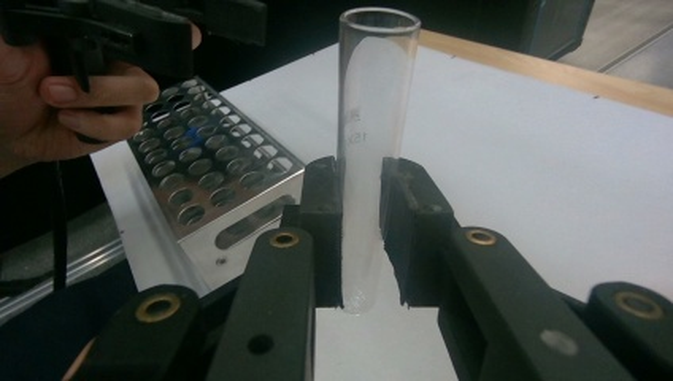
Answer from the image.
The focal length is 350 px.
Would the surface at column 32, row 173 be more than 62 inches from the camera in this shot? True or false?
False
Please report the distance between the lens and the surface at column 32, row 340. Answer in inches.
Around 11.9 inches.
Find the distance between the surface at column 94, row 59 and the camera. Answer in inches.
8.0 inches, roughly.
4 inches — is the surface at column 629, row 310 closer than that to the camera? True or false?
True
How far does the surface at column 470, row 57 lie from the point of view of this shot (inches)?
The depth is 21.3 inches.
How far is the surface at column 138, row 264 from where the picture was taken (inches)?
It's about 11.8 inches away.
